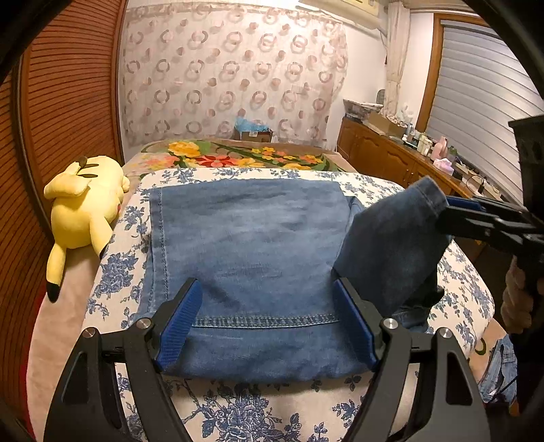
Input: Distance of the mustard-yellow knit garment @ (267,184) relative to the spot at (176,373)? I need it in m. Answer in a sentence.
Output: I don't see a mustard-yellow knit garment.
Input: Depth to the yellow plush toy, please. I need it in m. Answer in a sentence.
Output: In camera coordinates, the yellow plush toy has a depth of 0.38 m.
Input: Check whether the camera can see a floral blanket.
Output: Yes.
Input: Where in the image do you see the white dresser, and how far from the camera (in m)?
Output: This image doesn't seem to have a white dresser in it.
